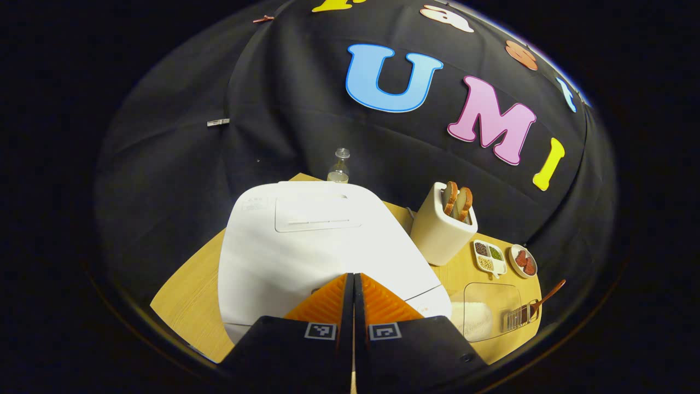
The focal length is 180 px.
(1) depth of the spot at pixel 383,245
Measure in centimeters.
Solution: 19.9 centimeters
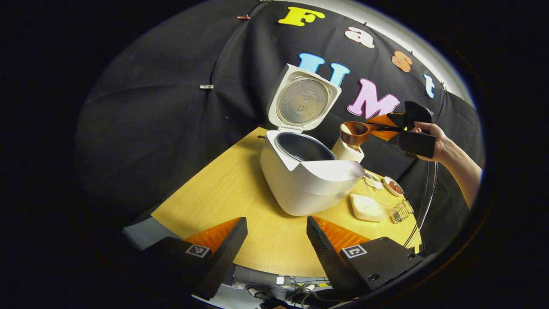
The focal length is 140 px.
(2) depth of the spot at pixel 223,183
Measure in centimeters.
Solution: 38.2 centimeters
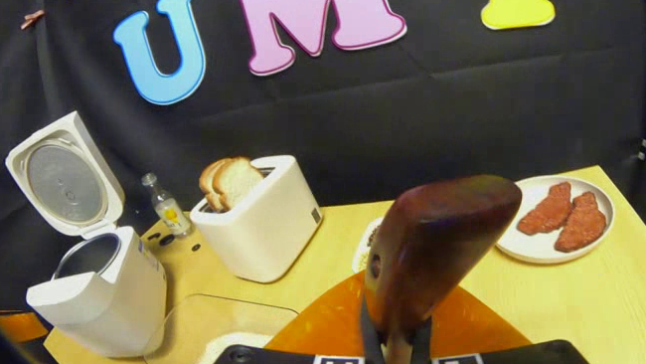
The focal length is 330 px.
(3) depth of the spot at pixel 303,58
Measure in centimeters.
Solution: 61.4 centimeters
